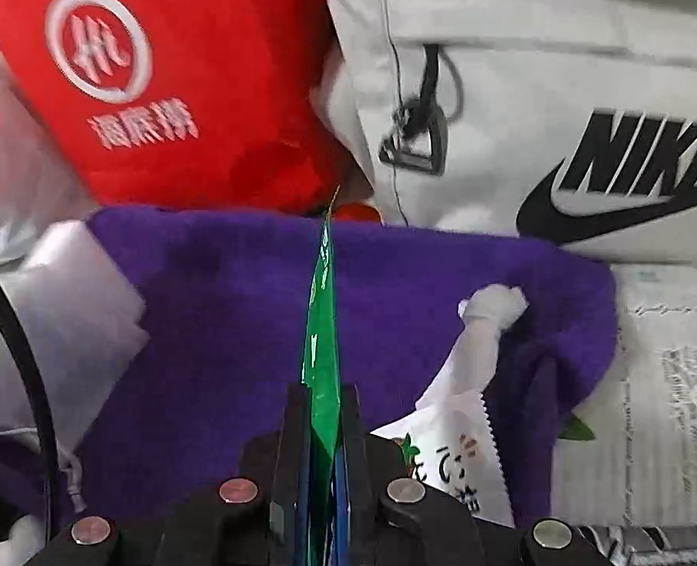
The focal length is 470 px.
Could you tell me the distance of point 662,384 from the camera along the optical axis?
19.5 centimetres

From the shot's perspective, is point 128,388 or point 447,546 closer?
point 447,546

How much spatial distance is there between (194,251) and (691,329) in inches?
12.14

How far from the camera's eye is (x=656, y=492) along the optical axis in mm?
164

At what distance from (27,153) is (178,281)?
0.671 ft

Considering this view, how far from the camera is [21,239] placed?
351mm

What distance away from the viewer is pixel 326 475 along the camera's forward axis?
0.095 meters

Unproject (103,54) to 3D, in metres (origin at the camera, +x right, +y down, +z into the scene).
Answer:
(-0.152, -0.144, 0.241)

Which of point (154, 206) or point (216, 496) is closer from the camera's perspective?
point (216, 496)

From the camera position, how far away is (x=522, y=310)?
0.201m

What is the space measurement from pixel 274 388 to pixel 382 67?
0.176 meters

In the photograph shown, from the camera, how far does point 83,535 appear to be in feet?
0.198

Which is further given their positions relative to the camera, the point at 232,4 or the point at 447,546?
the point at 232,4

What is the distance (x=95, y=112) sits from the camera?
283mm

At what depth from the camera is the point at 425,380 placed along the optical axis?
8.71 inches

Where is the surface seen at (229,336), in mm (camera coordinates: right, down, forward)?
(-69, 31, 266)

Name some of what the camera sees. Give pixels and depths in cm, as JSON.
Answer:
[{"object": "purple cloth", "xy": [221, 339], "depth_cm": 26.6}, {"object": "thin dark green foil packet", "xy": [322, 355], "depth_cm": 11.9}, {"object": "grey Nike bag", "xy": [604, 87], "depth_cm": 17.7}, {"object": "white sachet", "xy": [454, 439], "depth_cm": 17.3}]

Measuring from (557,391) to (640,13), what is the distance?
177 millimetres
